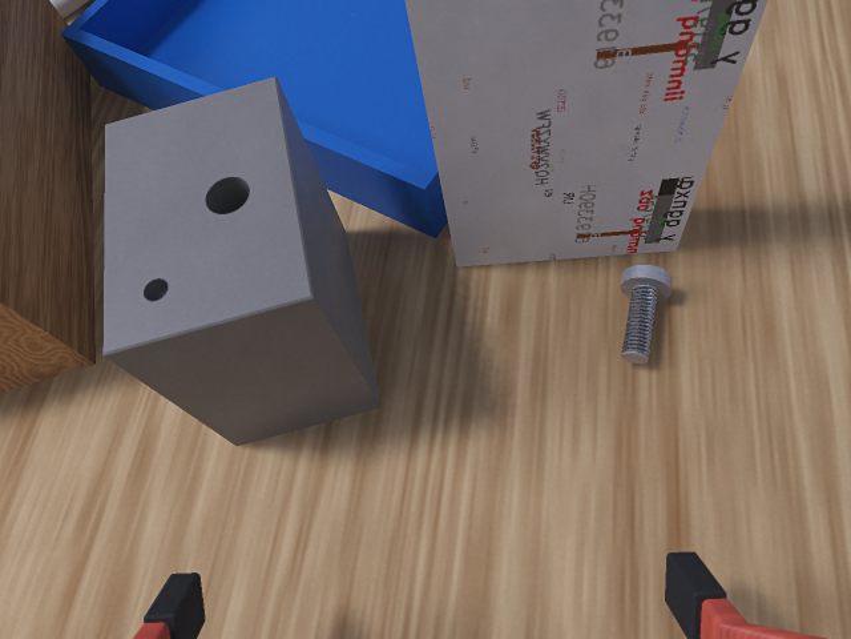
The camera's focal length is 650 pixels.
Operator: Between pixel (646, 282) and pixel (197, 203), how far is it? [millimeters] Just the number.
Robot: 130
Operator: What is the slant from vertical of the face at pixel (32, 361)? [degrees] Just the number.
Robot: 0
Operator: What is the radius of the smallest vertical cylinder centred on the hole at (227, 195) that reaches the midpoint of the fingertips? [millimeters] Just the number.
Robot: 97
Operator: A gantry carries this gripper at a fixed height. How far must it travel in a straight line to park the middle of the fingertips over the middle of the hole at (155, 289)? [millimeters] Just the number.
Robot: 84
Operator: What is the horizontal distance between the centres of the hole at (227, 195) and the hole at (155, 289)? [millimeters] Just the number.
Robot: 28
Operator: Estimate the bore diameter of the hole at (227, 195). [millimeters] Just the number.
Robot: 11
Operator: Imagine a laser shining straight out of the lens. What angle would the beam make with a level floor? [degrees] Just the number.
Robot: 62
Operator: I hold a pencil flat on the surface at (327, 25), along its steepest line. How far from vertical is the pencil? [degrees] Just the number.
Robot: 90
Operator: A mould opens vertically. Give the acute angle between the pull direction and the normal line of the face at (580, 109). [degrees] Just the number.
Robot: 90
